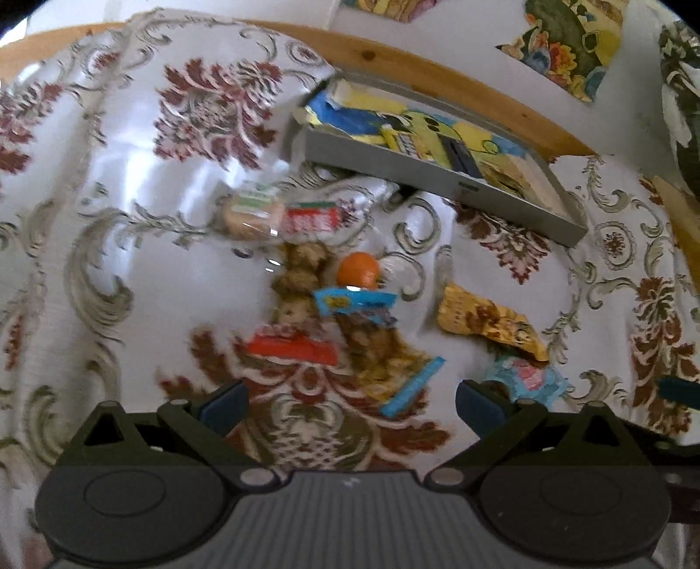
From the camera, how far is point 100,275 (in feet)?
0.49

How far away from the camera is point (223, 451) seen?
0.221ft

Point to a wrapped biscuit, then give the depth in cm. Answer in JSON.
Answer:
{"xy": [256, 215], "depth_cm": 23.2}

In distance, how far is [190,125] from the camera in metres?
0.25

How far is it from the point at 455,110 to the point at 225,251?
448mm

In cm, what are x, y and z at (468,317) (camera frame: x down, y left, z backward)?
(1.2, -9.9, -26.8)

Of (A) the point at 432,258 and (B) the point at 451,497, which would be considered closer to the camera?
(B) the point at 451,497

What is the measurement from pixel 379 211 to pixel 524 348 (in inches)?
7.09

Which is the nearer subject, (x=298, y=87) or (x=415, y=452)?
(x=415, y=452)

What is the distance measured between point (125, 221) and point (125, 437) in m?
0.18

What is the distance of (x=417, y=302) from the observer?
264 mm

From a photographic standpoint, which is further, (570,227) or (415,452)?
(570,227)

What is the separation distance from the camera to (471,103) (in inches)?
17.90

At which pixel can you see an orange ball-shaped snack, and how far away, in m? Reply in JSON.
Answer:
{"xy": [358, 270], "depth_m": 0.234}

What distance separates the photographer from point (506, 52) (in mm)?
423

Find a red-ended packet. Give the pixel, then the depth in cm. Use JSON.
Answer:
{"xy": [291, 346], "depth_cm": 20.9}

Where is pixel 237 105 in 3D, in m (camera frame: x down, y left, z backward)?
(-0.211, 0.123, -0.282)

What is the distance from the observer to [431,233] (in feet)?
0.94

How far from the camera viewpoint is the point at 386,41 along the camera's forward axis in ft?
1.46

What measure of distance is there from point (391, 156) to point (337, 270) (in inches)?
5.31
